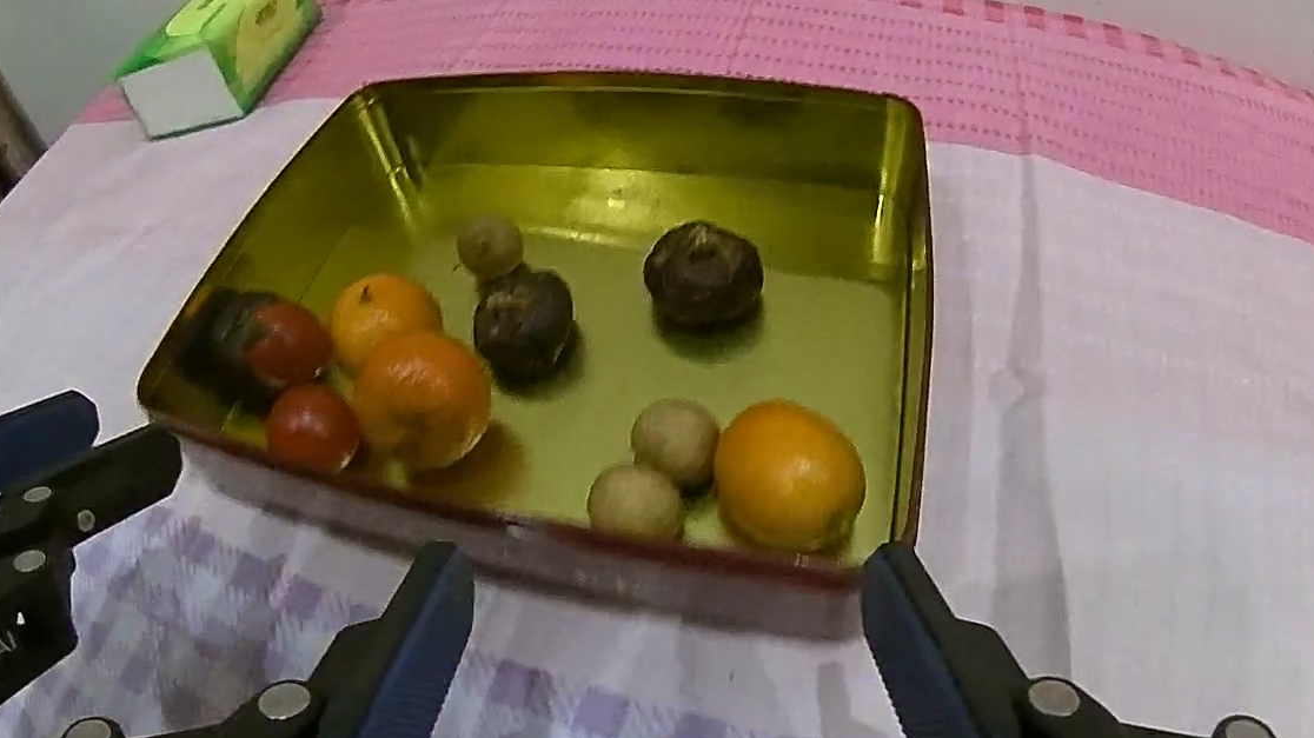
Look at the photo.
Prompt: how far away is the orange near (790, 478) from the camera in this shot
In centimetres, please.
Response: 17.4cm

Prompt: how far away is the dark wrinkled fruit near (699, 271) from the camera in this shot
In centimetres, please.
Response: 23.2cm

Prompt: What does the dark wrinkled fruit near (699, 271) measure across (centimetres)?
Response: 3.9cm

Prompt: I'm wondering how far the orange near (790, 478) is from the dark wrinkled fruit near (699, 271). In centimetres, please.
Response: 8.4cm

